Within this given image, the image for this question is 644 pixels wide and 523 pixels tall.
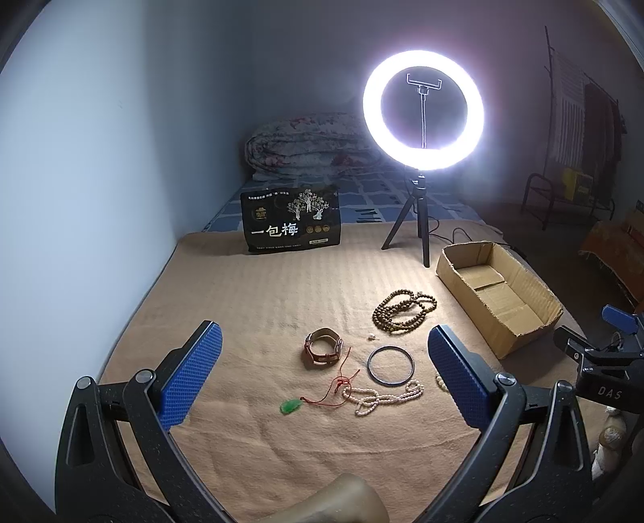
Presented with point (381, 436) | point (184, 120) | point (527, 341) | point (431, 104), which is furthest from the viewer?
point (184, 120)

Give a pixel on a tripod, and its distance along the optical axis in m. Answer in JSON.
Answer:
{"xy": [421, 206], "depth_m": 0.507}

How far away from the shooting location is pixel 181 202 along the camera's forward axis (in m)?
0.642

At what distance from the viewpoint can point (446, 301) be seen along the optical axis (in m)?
0.417

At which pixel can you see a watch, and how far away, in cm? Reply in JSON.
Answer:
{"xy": [323, 349], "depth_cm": 35.5}

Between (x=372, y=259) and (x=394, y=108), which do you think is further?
(x=372, y=259)

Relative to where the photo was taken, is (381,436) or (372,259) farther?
(372,259)

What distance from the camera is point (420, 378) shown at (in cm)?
29.4

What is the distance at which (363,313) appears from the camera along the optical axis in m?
0.414

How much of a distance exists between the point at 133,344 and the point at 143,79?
0.607 metres

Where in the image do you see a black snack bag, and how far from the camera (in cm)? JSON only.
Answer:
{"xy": [292, 221], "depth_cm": 57.2}

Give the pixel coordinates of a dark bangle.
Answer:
(391, 365)

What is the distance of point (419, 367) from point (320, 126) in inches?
43.88

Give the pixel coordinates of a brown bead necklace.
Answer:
(403, 312)

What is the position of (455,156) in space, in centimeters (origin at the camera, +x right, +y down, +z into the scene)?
(27.8, -20.4, 43.7)

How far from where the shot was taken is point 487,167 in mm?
1542

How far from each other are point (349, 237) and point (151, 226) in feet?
1.679

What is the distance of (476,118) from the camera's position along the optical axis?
0.376 meters

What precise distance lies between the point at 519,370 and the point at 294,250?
54.1cm

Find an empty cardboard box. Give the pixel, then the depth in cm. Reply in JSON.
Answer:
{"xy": [499, 296], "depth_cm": 40.3}

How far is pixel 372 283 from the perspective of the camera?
1.580 feet

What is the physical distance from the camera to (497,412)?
47 mm

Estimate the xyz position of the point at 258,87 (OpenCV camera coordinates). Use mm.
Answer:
(-397, -1022, 1237)
